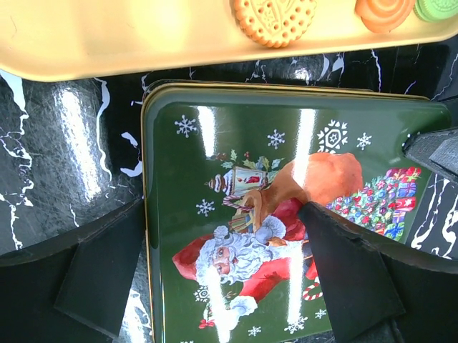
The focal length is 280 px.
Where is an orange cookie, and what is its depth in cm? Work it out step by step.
Position in the image: (274, 23)
Edge pixels: (239, 23), (310, 23)
Span in pixels = 310 − 239 = 71 px
Real span ≈ 4.1 cm
Depth = focal length × real span / span in pixels = 280 × 4.1 / 71 = 16.2 cm
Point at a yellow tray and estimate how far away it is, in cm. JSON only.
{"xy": [53, 39], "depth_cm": 13.8}
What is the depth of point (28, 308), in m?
0.062
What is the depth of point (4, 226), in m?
0.171
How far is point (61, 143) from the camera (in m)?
0.161
